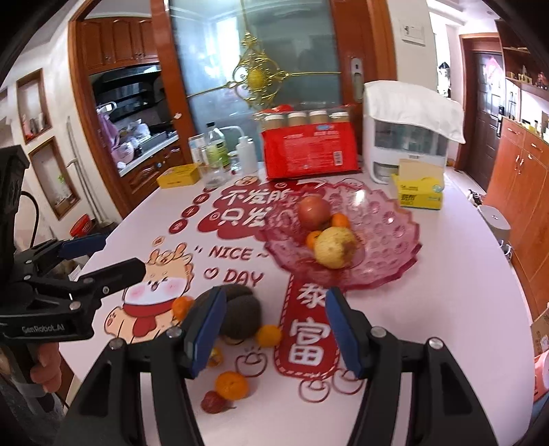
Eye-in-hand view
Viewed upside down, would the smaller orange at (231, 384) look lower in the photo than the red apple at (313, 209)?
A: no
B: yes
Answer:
A
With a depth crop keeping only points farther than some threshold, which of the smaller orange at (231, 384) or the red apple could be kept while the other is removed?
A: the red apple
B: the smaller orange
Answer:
A
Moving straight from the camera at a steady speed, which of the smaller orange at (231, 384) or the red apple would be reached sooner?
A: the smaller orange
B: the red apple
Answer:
A
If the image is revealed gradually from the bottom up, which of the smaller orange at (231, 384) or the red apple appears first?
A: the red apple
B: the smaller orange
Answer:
B
